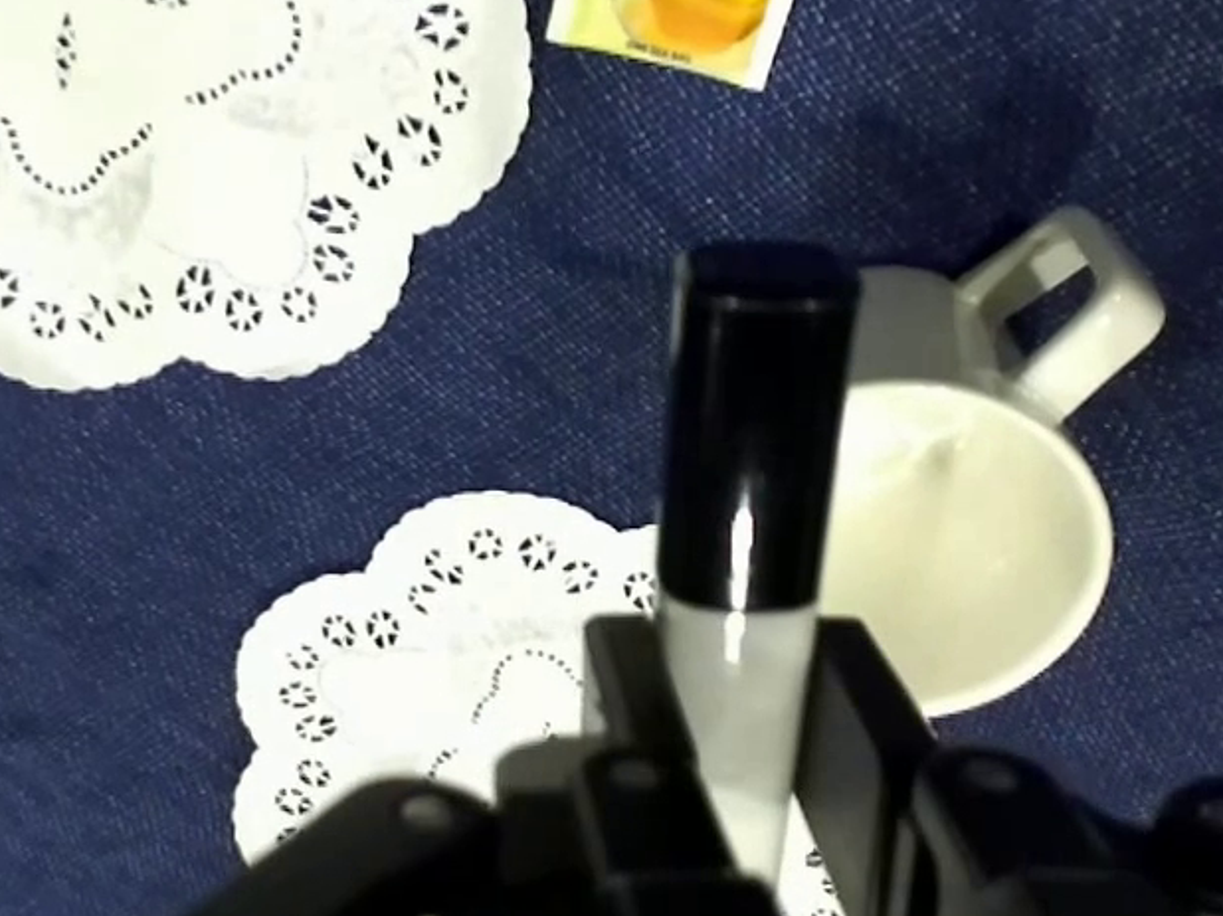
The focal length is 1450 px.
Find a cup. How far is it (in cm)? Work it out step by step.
Position in the image: (1071, 519)
Endpoints: (941, 715), (1025, 231)
Size in pixels = √((1025 − 941)² + (715 − 231)²) = 491 px
Real size ≈ 12.0 cm
Depth = focal length × real size / size in pixels = 1450 × 12.0 / 491 = 35.4 cm
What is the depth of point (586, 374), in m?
0.423
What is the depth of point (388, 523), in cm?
46.9
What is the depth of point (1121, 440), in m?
0.411
